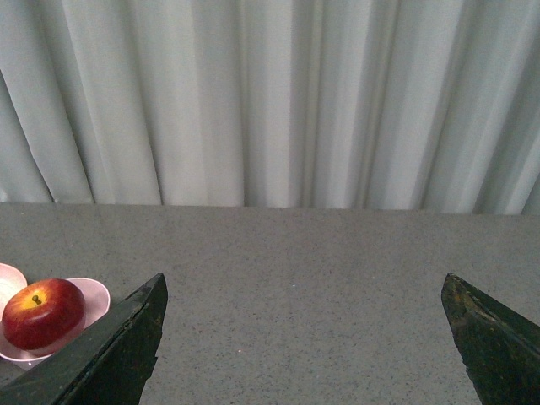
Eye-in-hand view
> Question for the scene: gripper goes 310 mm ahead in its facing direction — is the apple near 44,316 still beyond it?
No
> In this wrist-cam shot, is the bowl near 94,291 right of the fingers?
No
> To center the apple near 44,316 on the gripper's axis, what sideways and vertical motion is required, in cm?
In gripper coordinates, pointing the fingers straight at the apple near 44,316 calls for a shift of 25.2 cm to the left and 21.3 cm down.
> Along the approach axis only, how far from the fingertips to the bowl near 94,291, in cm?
The approach-axis offset between the TCP and the bowl near 94,291 is 24.7 cm.
